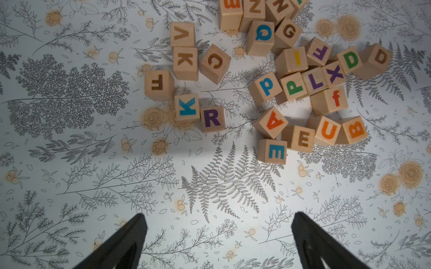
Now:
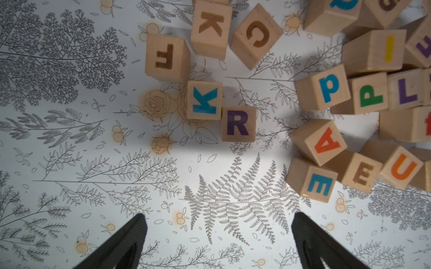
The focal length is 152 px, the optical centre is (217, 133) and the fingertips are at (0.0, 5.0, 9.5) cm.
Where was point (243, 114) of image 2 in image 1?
[214, 111]
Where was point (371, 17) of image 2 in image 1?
[282, 42]
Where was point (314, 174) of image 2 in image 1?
[270, 144]
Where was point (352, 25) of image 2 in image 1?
[274, 48]
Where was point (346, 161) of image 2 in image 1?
[291, 132]
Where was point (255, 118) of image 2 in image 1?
[223, 112]
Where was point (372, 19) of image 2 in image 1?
[283, 43]
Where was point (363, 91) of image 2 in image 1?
[288, 85]
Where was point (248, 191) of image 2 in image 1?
[231, 172]
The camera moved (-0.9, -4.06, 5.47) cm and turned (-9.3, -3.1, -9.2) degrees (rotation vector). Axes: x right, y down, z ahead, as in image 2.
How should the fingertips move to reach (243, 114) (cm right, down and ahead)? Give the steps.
Same point in image 1: (214, 111)
Lens distortion: small
Corrected for the turn = (214, 111) rotated by (9.3, 3.1, 9.2) degrees = (228, 86)
Shift in y = 86 - 114 = -28 px
Pixels from centre = 86 - 133 = -47 px
Depth = (focal length · move down - pixels from centre · move ahead) / shift = (152 · (-4.06) - (-47) · 5.47) / (-28) = (-617.12 - (-257.09)) / (-28) = -360.03 / (-28) = 12.9 cm
Right of the camera = (x - centre x) · depth / focal length = (243 - 217) · 12.9 / 152 = 2.2 cm
Down from the camera = (y - centre y) · depth / focal length = (114 - 133) · 12.9 / 152 = -1.6 cm
Offset = (right, down, depth) - fingertips = (2.2, -1.6, 12.9) - (0.0, 5.0, 9.5) = (2.2, -6.6, 3.4) cm
If I closed now, would that point be between the fingertips? no
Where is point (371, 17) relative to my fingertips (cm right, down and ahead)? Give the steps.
Same point in image 1: (282, 42)
Lens distortion: small
Corrected for the turn = (282, 42) rotated by (9.3, 3.1, 9.2) degrees = (319, 16)
Shift in x = 319 - 371 = -52 px
Pixels from centre = 319 - 217 = 102 px
Depth = (focal length · move right - pixels from centre · move ahead) / shift = (152 · (-0.9) - 102 · 5.47) / (-52) = (-136.8 - 557.94) / (-52) = -694.74 / (-52) = 13.4 cm
Right of the camera ≈ 13.7 cm
Down from the camera ≈ -9.7 cm
Offset = (right, down, depth) - fingertips = (13.7, -9.7, 13.4) - (0.0, 5.0, 9.5) = (13.7, -14.7, 3.9) cm
If I closed now, would that point be between the fingertips? no
